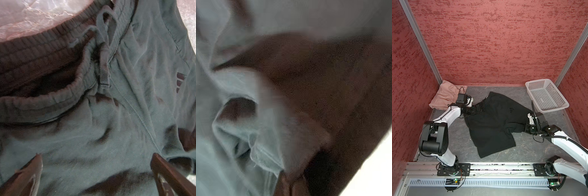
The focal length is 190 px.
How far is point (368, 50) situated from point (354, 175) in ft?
0.311

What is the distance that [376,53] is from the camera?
0.460 ft

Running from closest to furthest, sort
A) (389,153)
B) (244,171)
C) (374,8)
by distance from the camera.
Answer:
1. (374,8)
2. (389,153)
3. (244,171)

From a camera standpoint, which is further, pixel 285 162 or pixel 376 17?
pixel 376 17

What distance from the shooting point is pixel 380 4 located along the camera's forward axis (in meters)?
0.131

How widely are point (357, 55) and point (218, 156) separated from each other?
15.9 centimetres

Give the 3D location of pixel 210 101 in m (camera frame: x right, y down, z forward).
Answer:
(-0.090, 0.002, 0.205)

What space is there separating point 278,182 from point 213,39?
157mm

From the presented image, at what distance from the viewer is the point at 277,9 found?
15.8 cm

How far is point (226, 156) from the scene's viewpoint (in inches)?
7.64

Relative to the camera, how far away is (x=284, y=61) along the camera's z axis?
161mm

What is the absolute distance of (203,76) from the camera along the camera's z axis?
0.209 m

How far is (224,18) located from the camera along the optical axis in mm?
176

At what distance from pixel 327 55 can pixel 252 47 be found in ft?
0.227

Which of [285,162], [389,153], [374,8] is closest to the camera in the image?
[285,162]

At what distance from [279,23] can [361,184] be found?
0.144 m

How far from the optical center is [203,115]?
0.675 feet

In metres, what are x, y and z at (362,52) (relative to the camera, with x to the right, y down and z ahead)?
(0.052, -0.033, 0.144)

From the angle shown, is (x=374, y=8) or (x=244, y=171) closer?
(x=374, y=8)

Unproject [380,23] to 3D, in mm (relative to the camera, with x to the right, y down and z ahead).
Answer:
(62, -51, 135)

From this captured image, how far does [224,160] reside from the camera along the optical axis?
195 millimetres
